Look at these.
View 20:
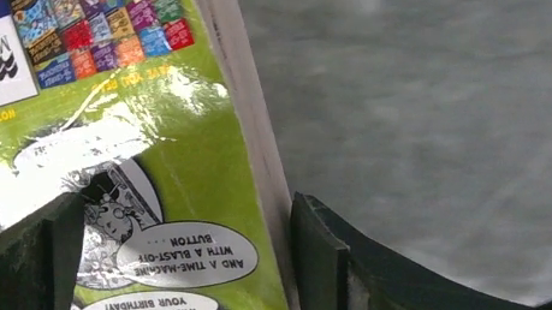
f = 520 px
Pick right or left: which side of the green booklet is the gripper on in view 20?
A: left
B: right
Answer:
B
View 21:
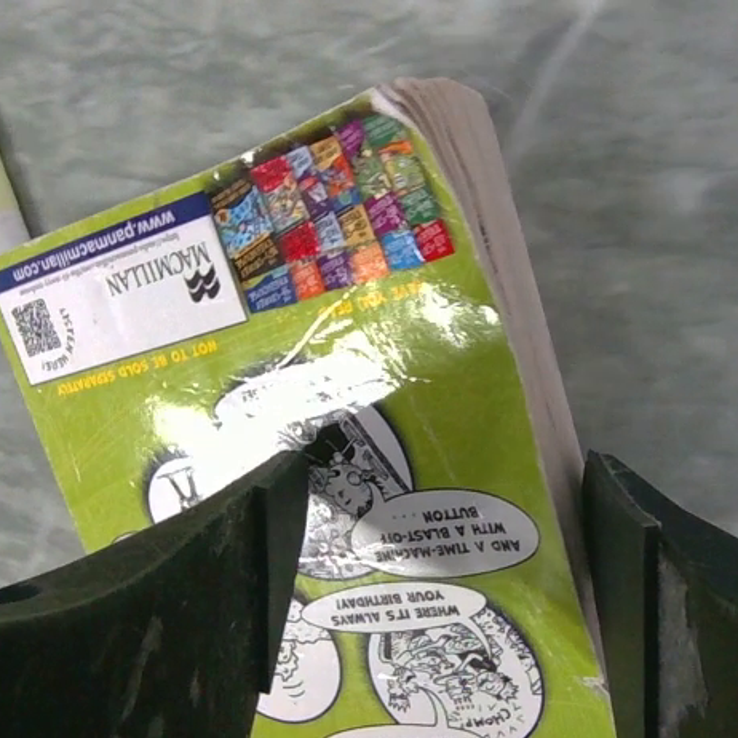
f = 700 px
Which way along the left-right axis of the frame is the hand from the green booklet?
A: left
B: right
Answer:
B
